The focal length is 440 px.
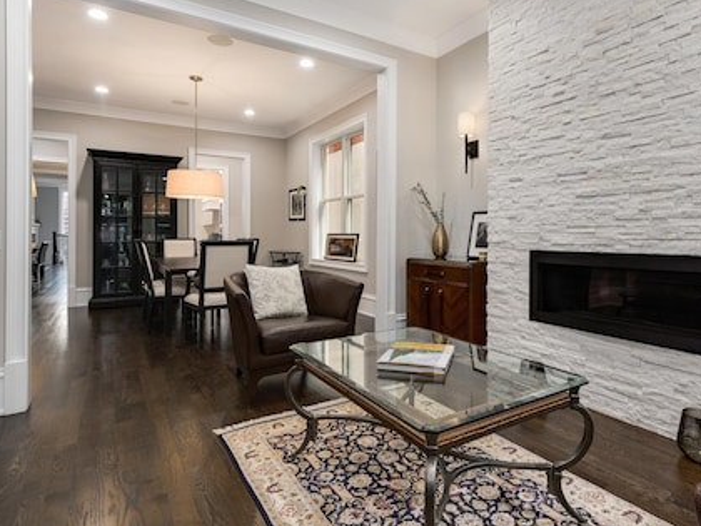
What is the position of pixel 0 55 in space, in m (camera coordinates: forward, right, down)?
(2.62, -1.97, -1.19)

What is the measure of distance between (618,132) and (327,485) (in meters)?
2.36

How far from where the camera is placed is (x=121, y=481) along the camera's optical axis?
200cm

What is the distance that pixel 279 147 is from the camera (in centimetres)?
762

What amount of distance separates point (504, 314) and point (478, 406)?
1.82 metres

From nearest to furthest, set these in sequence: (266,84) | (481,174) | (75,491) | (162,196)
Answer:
(75,491) < (481,174) < (266,84) < (162,196)

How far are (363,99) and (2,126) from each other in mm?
3754

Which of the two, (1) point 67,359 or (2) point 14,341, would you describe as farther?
(1) point 67,359

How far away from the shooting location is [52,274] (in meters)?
11.8

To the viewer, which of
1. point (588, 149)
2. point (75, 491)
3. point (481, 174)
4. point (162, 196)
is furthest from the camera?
point (162, 196)

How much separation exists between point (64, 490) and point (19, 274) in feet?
4.50

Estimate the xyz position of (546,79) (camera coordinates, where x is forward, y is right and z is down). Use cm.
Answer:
(273, 131, -123)

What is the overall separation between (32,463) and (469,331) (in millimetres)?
2758

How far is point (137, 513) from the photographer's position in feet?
5.80

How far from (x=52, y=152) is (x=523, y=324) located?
7081 millimetres

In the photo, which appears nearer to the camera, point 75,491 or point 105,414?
point 75,491

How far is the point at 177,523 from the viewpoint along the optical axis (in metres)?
1.70

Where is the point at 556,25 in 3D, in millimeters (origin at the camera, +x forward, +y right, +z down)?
(2646, 1352, -1548)

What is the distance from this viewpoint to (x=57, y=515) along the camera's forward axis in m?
1.78

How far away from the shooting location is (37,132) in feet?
19.8

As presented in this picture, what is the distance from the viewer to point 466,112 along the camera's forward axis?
385cm

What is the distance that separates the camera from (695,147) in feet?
6.54
